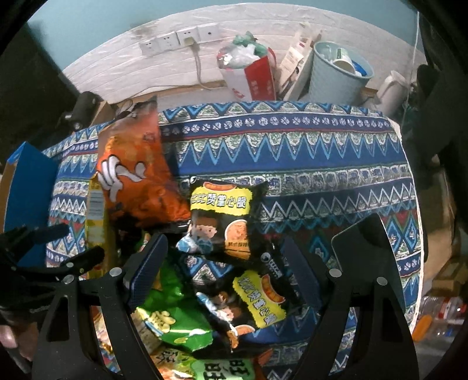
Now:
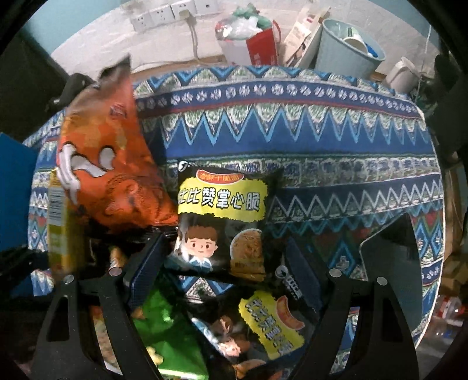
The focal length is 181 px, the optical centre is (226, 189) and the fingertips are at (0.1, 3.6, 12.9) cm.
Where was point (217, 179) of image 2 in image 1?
[218, 188]
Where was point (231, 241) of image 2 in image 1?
[225, 228]
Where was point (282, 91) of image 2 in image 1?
[267, 122]
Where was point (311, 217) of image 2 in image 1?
[289, 218]
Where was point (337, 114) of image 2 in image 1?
[310, 137]
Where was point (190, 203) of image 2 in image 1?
[199, 203]
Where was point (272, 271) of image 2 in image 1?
[258, 256]
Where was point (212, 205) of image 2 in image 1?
[213, 204]
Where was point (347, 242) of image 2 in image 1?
[320, 238]
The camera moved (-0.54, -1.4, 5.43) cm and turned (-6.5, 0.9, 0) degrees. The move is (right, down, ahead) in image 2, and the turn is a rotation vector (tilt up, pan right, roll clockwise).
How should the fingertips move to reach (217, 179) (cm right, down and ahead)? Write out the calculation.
Match in image 1: (218, 188)
Lens distortion: small
With the camera's turn undone = (218, 188) rotated by (6.5, -0.9, 0) degrees = (215, 167)
Parallax in y = 167 - 179 = -12 px
Pixels from centre = 167 - 189 = -22 px
Depth = (focal length × move down - pixels from centre × move ahead) / parallax = (181 × (-1.4) - (-22) × 5.43) / (-12) = (-253.4 - (-119.46)) / (-12) = -133.94 / (-12) = 11.2 cm
Right of the camera = (x - centre x) × depth / focal length = (217 - 226) × 11.2 / 181 = -0.6 cm
Down from the camera = (y - centre y) × depth / focal length = (179 - 189) × 11.2 / 181 = -0.6 cm
From the fingertips = (right, down, depth) - fingertips = (-0.6, -0.6, 11.2) - (0.1, 3.6, 12.9) = (-0.7, -4.2, -1.7) cm
Between the fingers? no
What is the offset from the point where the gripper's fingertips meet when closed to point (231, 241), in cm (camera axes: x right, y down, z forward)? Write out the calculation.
Match in image 1: (225, 228)
Lens distortion: small
With the camera's turn undone = (225, 228) rotated by (6.5, -0.9, 0) degrees = (222, 207)
Parallax in y = 207 - 241 = -34 px
Pixels from centre = 207 - 189 = 18 px
Depth = (focal length × move down - pixels from centre × move ahead) / parallax = (181 × (-1.4) - 18 × 5.43) / (-34) = (-253.4 - 97.74) / (-34) = -351.14 / (-34) = 10.3 cm
Right of the camera ≈ 0.2 cm
Down from the camera ≈ 3.1 cm
From the fingertips = (right, down, depth) - fingertips = (0.2, 3.1, 10.3) - (0.1, 3.6, 12.9) = (0.1, -0.5, -2.6) cm
Between the fingers? maybe
